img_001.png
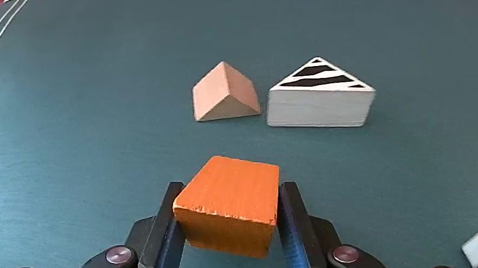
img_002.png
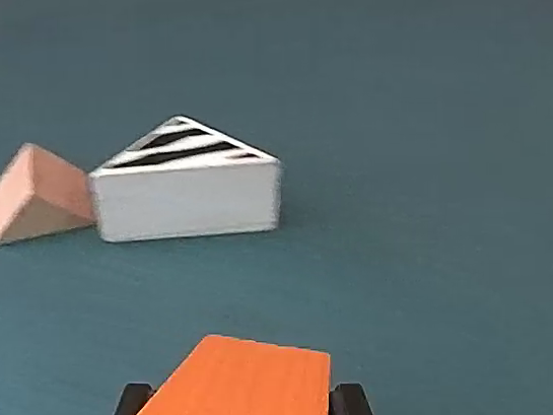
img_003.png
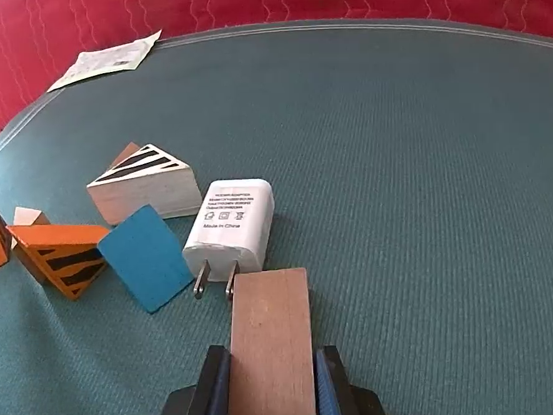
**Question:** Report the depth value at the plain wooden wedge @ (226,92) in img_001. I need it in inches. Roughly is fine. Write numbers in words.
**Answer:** Seven inches.

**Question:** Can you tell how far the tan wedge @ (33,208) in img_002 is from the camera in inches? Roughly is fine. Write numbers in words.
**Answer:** Eight inches.

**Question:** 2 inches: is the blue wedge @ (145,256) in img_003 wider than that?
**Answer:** No.

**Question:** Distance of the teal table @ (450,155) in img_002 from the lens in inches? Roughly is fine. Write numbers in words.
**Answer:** Ten inches.

